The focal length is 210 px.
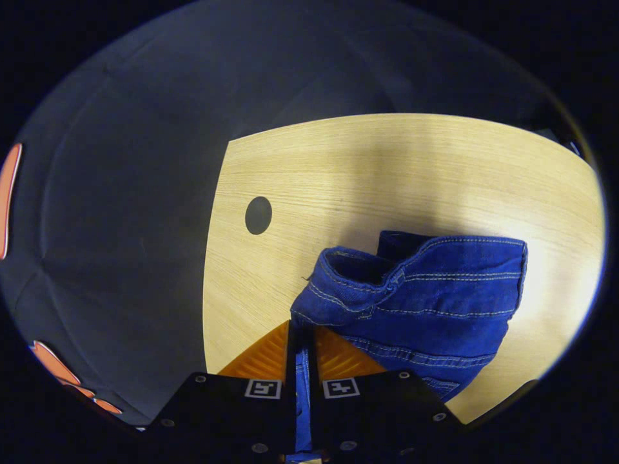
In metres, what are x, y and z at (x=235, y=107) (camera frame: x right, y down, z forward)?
(-0.136, -0.276, 0.313)

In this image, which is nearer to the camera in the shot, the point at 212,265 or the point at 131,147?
the point at 131,147

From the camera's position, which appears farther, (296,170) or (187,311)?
(187,311)

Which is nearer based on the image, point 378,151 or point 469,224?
point 469,224

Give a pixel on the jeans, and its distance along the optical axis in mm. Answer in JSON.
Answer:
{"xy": [428, 290], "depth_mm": 139}

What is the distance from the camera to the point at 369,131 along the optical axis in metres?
0.187

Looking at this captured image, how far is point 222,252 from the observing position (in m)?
0.332

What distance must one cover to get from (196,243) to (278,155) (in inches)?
8.91

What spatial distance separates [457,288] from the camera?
0.125 meters

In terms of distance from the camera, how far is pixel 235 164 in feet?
1.097

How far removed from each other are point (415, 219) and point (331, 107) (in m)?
0.413

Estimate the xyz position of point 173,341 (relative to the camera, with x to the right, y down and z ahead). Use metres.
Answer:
(-0.254, 0.236, 0.274)

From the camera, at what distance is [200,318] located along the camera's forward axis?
362mm

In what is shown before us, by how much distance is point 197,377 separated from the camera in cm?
5.7

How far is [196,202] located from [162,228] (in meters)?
0.087

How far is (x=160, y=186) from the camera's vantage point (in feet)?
0.794

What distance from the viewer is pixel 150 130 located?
0.195 meters

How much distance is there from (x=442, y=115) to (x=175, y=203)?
37.6 centimetres
